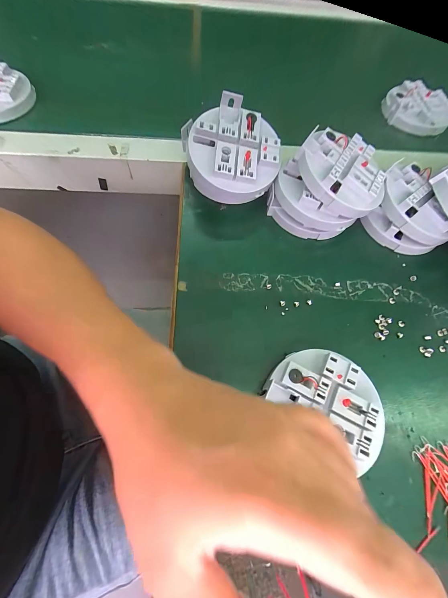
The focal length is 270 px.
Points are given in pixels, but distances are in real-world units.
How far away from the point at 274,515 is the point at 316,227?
271 mm

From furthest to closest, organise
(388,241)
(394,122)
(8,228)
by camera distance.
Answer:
1. (394,122)
2. (388,241)
3. (8,228)

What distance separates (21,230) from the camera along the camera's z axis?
21.2 cm

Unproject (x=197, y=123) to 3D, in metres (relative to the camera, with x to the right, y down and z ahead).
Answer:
(-0.028, -0.186, 0.282)

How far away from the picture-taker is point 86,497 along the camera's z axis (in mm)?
302

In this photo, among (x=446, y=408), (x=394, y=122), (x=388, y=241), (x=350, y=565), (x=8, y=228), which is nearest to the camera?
(x=350, y=565)

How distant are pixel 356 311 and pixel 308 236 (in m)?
0.099

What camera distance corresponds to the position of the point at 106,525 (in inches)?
11.56

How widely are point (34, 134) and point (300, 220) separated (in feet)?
1.184

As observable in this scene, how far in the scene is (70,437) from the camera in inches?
12.61

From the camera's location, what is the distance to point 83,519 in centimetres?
29.1

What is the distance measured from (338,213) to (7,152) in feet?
1.332

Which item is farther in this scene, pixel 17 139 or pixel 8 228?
pixel 17 139

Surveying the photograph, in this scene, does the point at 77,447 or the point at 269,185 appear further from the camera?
the point at 77,447

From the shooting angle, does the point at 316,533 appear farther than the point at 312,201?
No

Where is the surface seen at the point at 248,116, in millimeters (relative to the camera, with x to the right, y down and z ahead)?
(27, -199, 290)

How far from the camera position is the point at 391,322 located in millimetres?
277

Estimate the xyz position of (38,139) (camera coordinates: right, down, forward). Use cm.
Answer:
(-24.1, -20.7, 34.5)

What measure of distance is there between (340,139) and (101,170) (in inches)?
11.63

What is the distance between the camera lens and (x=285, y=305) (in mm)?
277

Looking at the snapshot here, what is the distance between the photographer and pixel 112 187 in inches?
14.77

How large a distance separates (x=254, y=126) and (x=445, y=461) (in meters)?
0.372

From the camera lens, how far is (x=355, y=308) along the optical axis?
11.09 inches
